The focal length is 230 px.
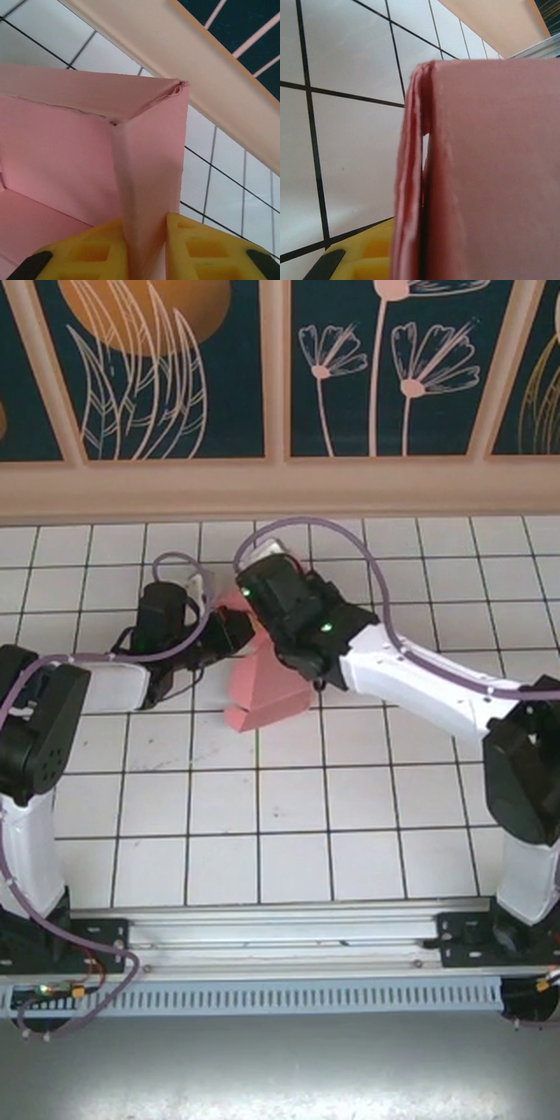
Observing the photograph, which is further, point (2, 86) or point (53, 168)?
point (53, 168)

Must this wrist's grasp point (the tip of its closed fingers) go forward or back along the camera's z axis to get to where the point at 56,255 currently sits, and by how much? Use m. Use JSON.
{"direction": "back", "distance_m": 0.030}

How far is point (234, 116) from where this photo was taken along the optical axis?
0.49 metres

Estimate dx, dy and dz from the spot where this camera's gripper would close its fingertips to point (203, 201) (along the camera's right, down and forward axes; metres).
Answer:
(0.106, 0.069, 0.298)

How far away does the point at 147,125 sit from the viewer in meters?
0.06

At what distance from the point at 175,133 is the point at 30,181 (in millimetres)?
125

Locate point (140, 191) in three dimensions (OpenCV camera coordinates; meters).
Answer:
(0.000, 0.014, 0.065)

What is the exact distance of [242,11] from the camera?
33.8 centimetres

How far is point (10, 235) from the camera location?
0.480 feet

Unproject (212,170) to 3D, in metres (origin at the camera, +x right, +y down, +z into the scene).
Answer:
(0.137, 0.058, 0.432)

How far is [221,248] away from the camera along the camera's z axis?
0.07 metres

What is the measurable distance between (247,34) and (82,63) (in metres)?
0.26

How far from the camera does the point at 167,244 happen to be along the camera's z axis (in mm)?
70

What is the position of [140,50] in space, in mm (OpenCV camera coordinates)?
(2, -167, 432)

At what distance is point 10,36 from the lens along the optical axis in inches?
11.88

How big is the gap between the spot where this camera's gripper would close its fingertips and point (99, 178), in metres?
0.05

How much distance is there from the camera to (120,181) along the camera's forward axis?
60mm

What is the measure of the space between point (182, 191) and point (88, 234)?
1.031 ft

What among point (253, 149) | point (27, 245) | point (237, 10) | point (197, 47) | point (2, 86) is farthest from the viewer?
point (253, 149)

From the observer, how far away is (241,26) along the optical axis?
13.93 inches

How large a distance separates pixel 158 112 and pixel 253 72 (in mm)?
410

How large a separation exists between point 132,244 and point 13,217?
0.12 m

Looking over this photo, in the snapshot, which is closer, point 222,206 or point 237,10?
point 237,10

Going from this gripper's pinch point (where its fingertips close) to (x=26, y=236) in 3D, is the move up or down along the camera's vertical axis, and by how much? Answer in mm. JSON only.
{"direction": "down", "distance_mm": 26}

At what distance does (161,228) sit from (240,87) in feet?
1.38

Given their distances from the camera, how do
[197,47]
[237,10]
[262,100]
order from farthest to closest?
1. [262,100]
2. [197,47]
3. [237,10]
